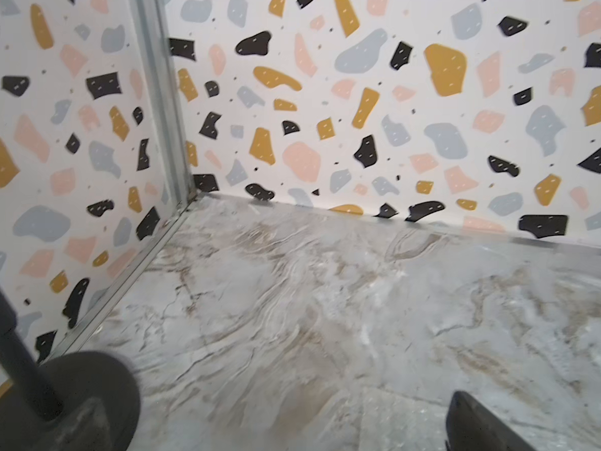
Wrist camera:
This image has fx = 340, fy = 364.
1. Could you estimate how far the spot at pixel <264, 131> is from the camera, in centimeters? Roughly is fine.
49
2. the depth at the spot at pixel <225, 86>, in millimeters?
466
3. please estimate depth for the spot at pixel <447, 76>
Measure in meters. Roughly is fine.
0.41
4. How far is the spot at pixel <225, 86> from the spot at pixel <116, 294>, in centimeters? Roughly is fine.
29
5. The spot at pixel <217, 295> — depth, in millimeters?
370
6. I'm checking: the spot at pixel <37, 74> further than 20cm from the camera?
Yes.
